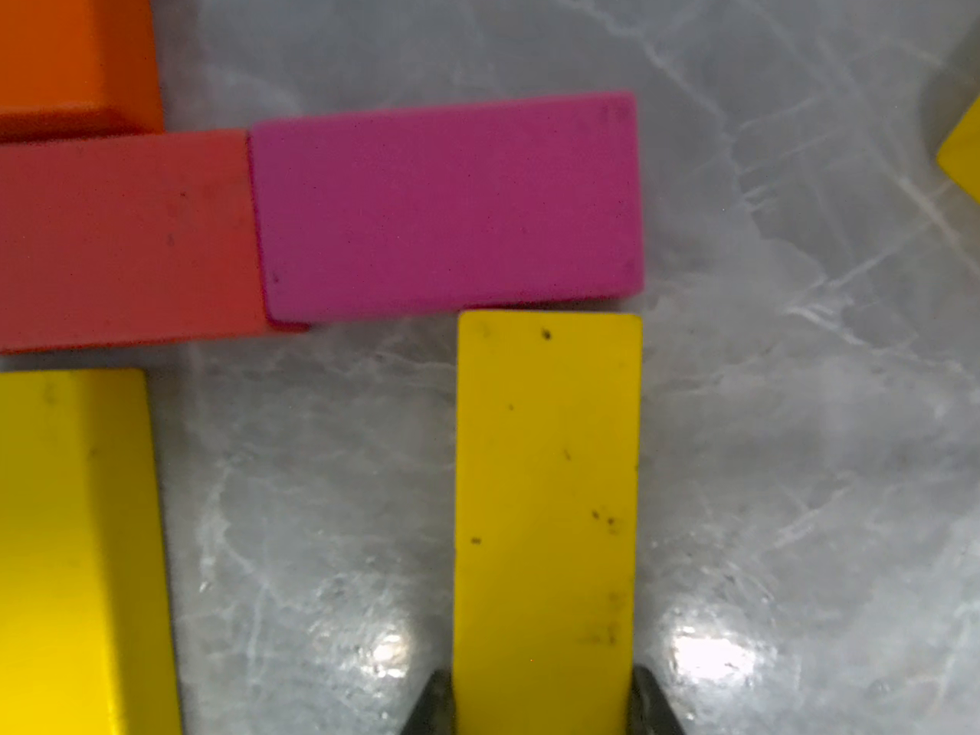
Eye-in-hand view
Verify: TCP axis passes within 40 millimetres of the red block at column 69, row 244. Yes or no? no
Verify: TCP axis passes within 30 millimetres of the pink block at column 447, row 209. Yes or no? no
In the image from the wrist camera, what shift lines the gripper up on the orange block at column 28, row 14 (millimeters)? Leave out the unit. Positive means right and up. [-79, 102]
If I'm the end effector, what's the offset to the yellow block at column 33, row 448 from my fingertips (millimeters)? Leave out the unit. Count right and up and forward as positive. [-84, 44, 10]
